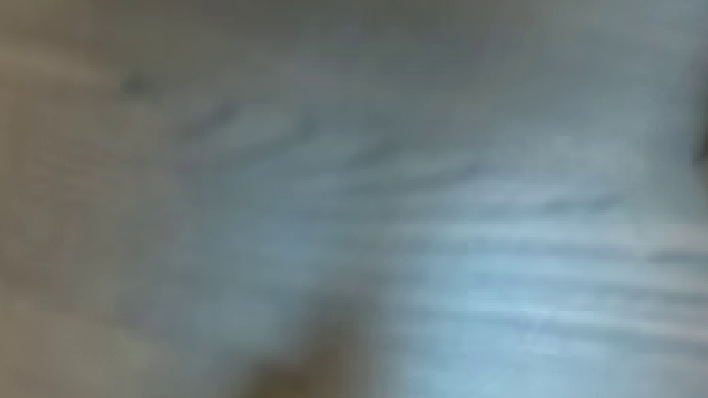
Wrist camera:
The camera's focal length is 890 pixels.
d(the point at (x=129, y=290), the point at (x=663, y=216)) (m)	0.217
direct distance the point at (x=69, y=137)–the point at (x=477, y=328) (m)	0.181
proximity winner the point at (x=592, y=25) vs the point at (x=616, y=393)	point at (x=592, y=25)
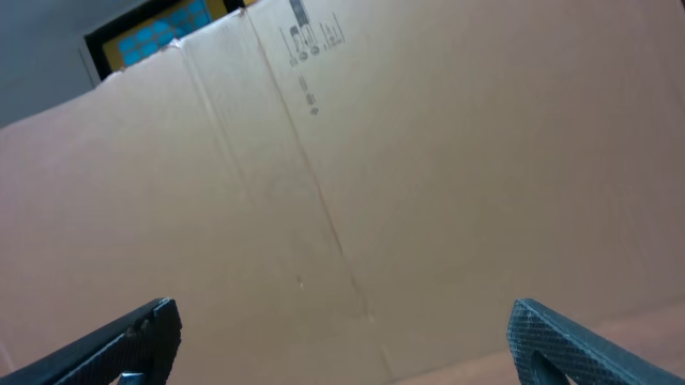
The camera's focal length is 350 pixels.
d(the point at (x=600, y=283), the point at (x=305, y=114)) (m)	0.593
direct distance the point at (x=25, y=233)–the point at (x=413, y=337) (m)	0.841
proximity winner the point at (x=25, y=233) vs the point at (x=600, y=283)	point at (x=600, y=283)
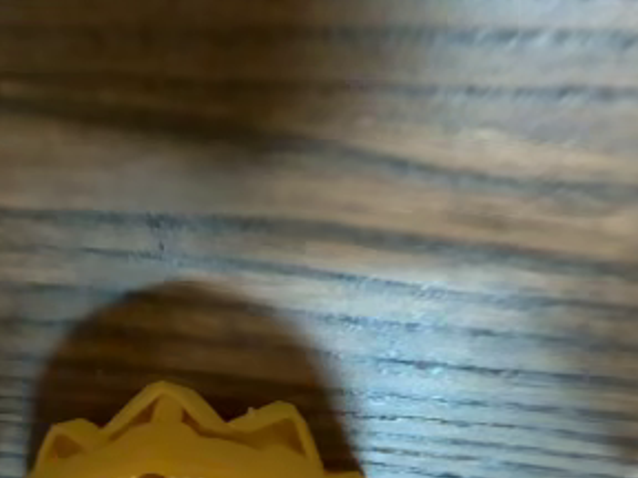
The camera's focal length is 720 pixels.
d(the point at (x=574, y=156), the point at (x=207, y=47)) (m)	0.042
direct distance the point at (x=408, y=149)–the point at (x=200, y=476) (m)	0.044
